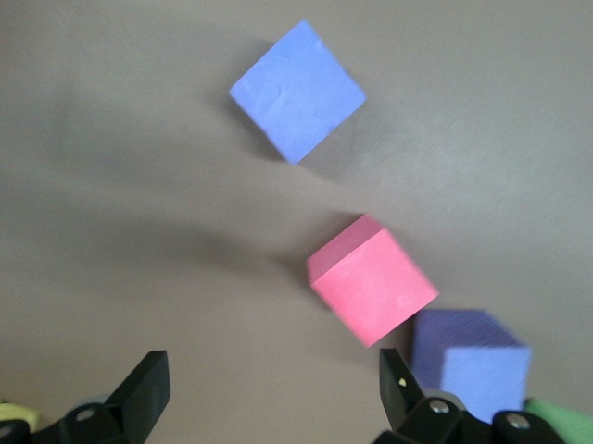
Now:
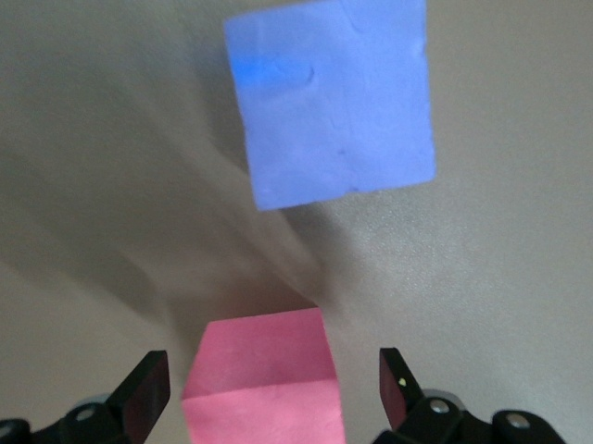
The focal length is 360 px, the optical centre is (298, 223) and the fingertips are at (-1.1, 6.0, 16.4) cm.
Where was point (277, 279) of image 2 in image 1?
[332, 211]
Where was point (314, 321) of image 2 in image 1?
[365, 219]
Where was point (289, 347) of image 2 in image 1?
[356, 236]
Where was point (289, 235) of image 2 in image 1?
[323, 181]
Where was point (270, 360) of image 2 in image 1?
[347, 245]
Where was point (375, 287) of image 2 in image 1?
[392, 181]
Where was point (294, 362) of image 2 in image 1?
[361, 238]
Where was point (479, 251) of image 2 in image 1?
[441, 122]
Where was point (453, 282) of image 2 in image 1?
[437, 151]
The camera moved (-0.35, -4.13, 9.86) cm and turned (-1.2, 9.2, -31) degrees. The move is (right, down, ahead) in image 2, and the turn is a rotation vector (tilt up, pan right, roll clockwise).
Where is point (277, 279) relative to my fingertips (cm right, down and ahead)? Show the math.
Match in image 1: (332, 211)
Lens distortion: small
With the camera's turn undone = (332, 211) rotated by (1.2, -9.2, 31) degrees = (280, 208)
Disparity in y = 208 − 279 = -71 px
Pixels from centre = 208 − 223 = -15 px
Depth = (focal length × move down − pixels from centre × move ahead) / disparity = (360 × (-4.13) − (-15) × 9.86) / (-71) = (-1486.8 − (-147.9)) / (-71) = -1338.9 / (-71) = 18.9 cm
Right of the camera = (x − centre x) × depth / focal length = (277 − 298) × 18.9 / 360 = -1.1 cm
Down from the camera = (y − centre y) × depth / focal length = (279 − 223) × 18.9 / 360 = 2.9 cm
From the fingertips = (right, down, depth) − fingertips = (-1.1, 2.9, 18.9) − (-1.1, 6.0, 16.4) = (0.0, -3.1, 2.5) cm
Is that point where the fingertips would close? no
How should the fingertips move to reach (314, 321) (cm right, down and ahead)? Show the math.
Match in image 1: (365, 219)
Lens distortion: small
With the camera's turn undone = (365, 219) rotated by (1.2, -9.2, 31) degrees = (304, 231)
Disparity in y = 231 − 321 = -90 px
Pixels from centre = 231 − 223 = 8 px
Depth = (focal length × move down − pixels from centre × move ahead) / disparity = (360 × (-4.13) − 8 × 9.86) / (-90) = (-1486.8 − 78.88) / (-90) = -1565.68 / (-90) = 17.4 cm
Right of the camera = (x − centre x) × depth / focal length = (314 − 298) × 17.4 / 360 = 0.8 cm
Down from the camera = (y − centre y) × depth / focal length = (321 − 223) × 17.4 / 360 = 4.7 cm
From the fingertips = (right, down, depth) − fingertips = (0.8, 4.7, 17.4) − (-1.1, 6.0, 16.4) = (1.9, -1.3, 1.0) cm
Is that point where the fingertips would close? maybe
